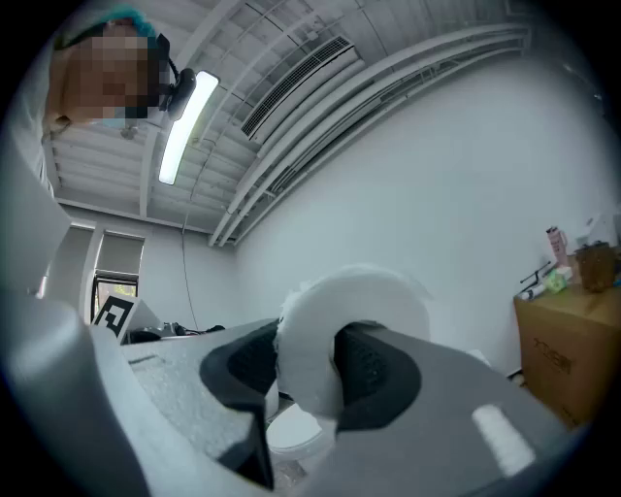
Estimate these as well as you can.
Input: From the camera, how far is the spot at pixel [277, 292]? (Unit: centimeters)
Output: About 183 centimeters
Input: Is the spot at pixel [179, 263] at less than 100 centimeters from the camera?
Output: Nope
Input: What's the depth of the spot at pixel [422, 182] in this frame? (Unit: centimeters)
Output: About 98 centimeters
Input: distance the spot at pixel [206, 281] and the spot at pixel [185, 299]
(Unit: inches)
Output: About 18 inches
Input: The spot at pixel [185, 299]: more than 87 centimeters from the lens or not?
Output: Yep
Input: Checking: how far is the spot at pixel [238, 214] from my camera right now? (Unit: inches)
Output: About 82 inches
